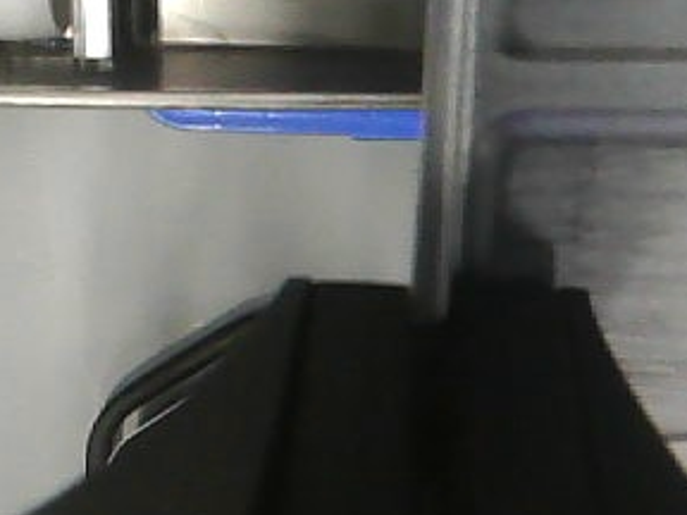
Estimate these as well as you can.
**Quick one: pixel (277,506) or pixel (597,72), which is farther out from the camera?**
pixel (597,72)

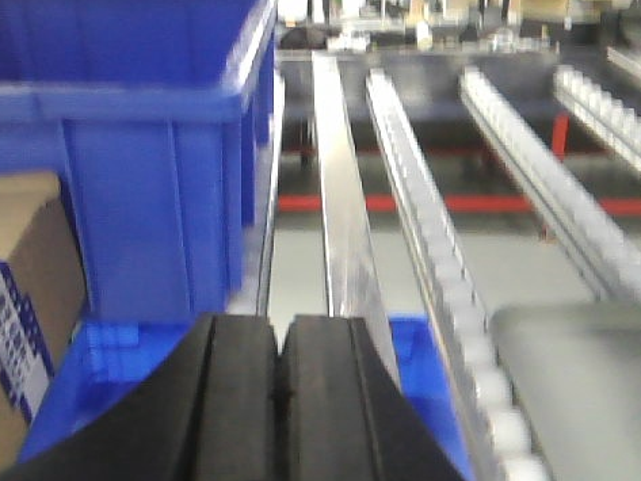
**Quick one: pixel (588,283) or pixel (583,426), which is farther out from the camera?**
pixel (588,283)

